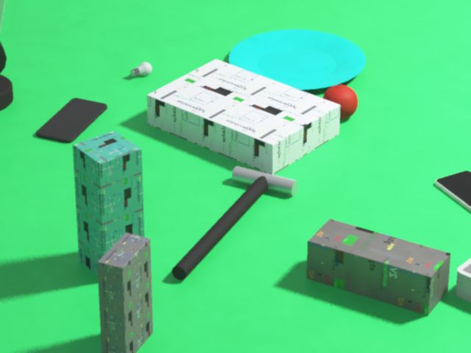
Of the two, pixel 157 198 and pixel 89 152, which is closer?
pixel 89 152

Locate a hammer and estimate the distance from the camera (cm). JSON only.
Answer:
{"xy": [234, 214], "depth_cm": 264.7}

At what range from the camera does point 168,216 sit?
8.808 feet

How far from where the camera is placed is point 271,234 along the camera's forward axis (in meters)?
2.64

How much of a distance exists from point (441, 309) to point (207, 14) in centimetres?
111.5

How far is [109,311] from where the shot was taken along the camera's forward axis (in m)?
2.30

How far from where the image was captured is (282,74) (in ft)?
10.24

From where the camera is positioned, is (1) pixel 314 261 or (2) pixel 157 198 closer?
(1) pixel 314 261

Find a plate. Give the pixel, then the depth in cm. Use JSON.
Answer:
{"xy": [299, 58], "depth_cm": 318.1}

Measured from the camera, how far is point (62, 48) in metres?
3.23

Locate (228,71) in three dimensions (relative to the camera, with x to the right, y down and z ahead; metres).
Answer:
(-0.013, -0.191, 3.007)

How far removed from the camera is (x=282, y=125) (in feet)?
9.28

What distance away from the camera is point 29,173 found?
2.81 metres

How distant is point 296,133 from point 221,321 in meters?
0.50

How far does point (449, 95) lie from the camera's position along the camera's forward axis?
3057mm

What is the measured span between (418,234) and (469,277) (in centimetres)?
20.0

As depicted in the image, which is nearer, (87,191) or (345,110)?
(87,191)

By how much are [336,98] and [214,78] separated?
22.6 centimetres

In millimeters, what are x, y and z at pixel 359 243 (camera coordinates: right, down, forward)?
(187, 101, 2485)
